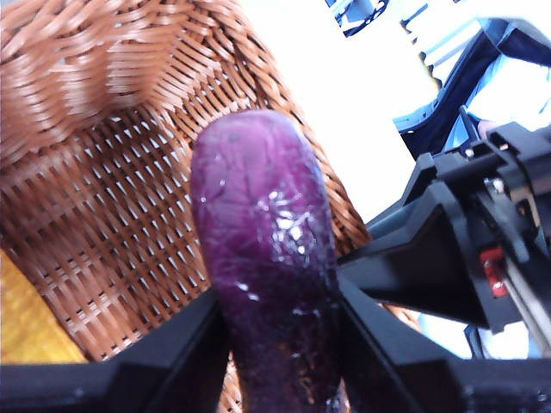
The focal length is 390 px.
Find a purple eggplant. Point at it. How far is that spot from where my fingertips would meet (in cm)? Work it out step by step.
Where the fingertips would meet: pixel (281, 286), depth ≈ 13.3 cm
Purple eggplant: pixel (263, 217), depth ≈ 8.2 cm
Forward = object depth - fingertip depth = 8.2 - 13.3 = -5.1 cm
Right of the fingertips ≈ -0.4 cm
Down from the fingertips ≈ -2.5 cm
Straight-line distance = sqrt(forward^2 + right^2 + down^2) = sqrt((-5.1)^2 + (-0.4)^2 + (-2.5)^2) = 5.7 cm
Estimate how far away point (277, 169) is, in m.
0.083
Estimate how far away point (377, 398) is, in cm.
7.4
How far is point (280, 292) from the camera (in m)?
0.086
